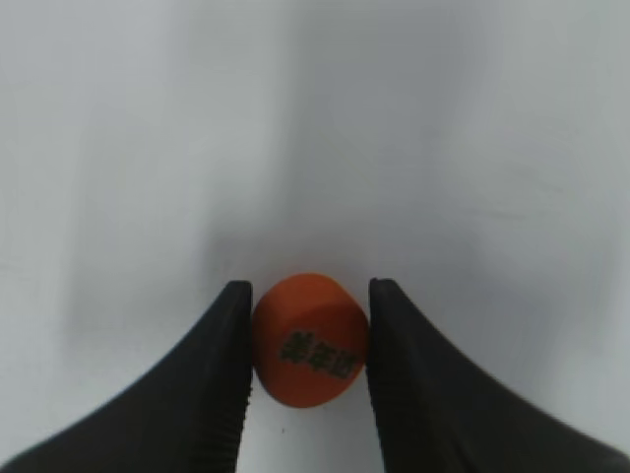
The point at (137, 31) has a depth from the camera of 4.5 inches.
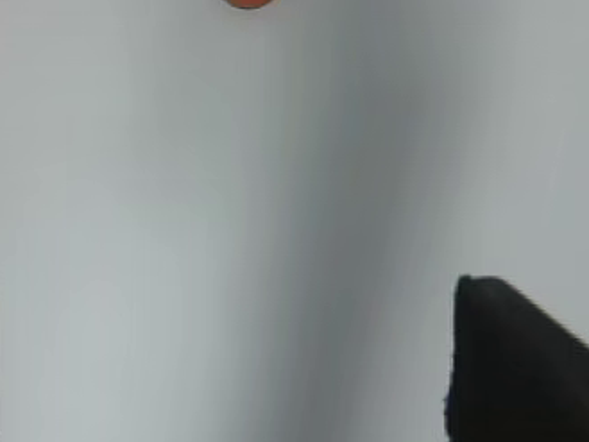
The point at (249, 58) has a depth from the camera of 13.8 inches.
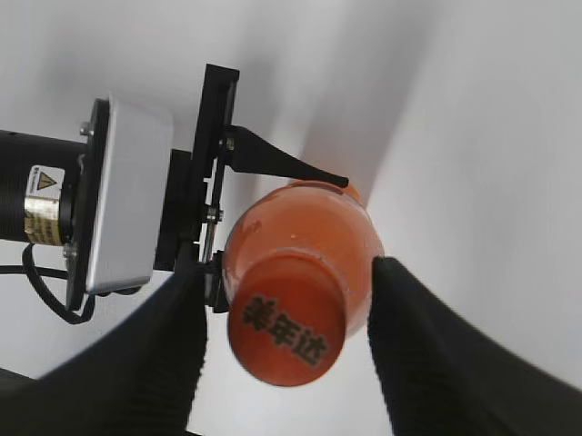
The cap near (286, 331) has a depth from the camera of 4.2 inches.
